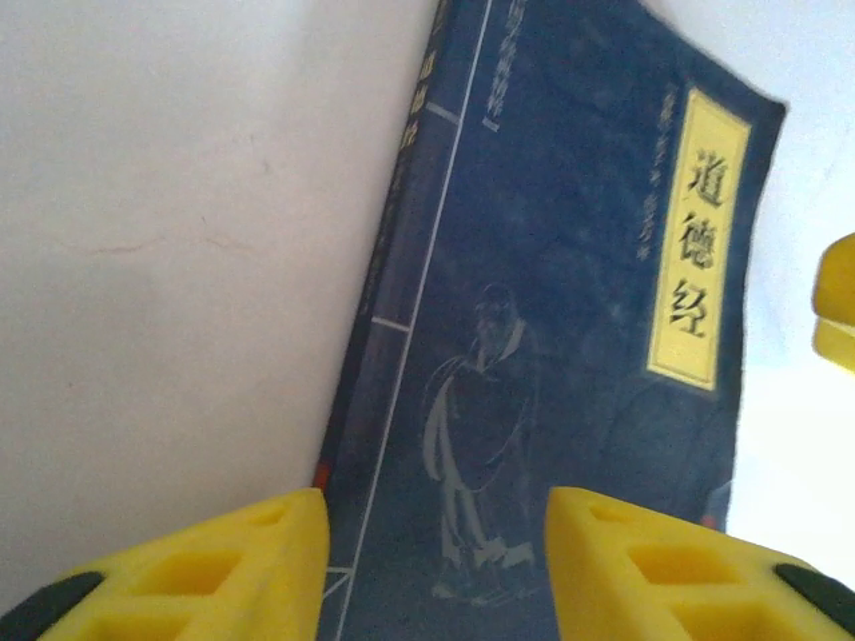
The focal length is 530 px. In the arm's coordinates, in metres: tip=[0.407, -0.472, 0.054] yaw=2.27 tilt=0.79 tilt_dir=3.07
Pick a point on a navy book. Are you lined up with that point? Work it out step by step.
Navy book: pixel (548, 334)
Where the gripper would land, going straight down: (389, 491)
Gap right in the picture ≈ 0.044 m
Gap up in the picture ≈ 0.032 m
Picture right, in the arm's axes = (cos(yaw), sin(yaw)) = (cos(2.27), sin(2.27)) = (-0.644, 0.765)
Picture up, in the arm's axes = (-sin(yaw), cos(yaw)) = (-0.765, -0.644)
Move = gap right × picture right + gap up × picture up = 0.044 × (-0.644, 0.765) + 0.032 × (-0.765, -0.644) = (-0.053, 0.013) m
Goal = tip + move = (0.407, -0.472) + (-0.053, 0.013) = (0.354, -0.459) m
Distance to move = √((-0.053)² + 0.013²) = 0.055 m
Lined up (within 0.02 m)? 0.055 ≥ 0.02, so no
